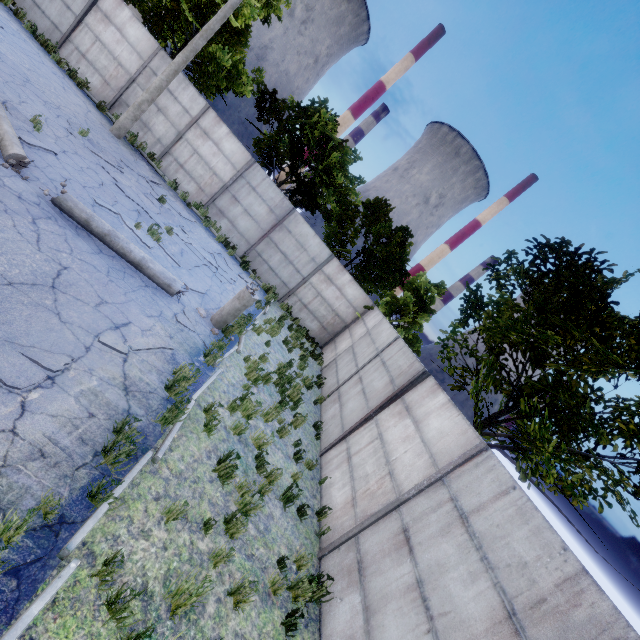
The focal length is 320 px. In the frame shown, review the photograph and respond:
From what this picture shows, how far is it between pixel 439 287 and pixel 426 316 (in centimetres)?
180

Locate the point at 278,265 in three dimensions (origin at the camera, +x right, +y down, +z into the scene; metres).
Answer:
(-2.10, -2.75, 16.16)

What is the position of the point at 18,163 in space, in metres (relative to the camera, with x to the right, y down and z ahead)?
(-6.10, -3.17, 6.48)

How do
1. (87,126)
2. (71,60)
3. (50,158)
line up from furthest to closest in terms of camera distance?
(71,60), (87,126), (50,158)

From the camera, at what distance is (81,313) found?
5.33 m

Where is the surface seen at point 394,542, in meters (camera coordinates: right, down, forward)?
(1.21, 3.61, 5.20)

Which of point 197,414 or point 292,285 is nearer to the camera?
point 197,414

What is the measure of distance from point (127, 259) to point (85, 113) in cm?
915

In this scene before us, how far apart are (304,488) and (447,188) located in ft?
282

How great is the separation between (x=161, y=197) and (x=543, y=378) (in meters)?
13.2

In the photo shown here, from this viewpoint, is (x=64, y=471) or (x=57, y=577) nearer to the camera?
(x=57, y=577)

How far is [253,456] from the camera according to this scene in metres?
6.47

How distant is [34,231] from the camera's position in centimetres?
573

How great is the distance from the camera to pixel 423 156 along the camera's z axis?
7900 cm

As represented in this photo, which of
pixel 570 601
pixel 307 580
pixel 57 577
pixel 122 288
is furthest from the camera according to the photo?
pixel 122 288

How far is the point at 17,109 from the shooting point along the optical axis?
7969mm

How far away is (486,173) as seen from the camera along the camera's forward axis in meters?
77.2

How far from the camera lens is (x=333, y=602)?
5109 mm

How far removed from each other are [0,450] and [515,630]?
5.67 metres

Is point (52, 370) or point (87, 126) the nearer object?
point (52, 370)

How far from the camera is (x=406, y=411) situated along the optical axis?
770 cm

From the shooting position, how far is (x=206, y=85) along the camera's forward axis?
16859mm

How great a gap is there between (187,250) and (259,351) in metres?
4.36
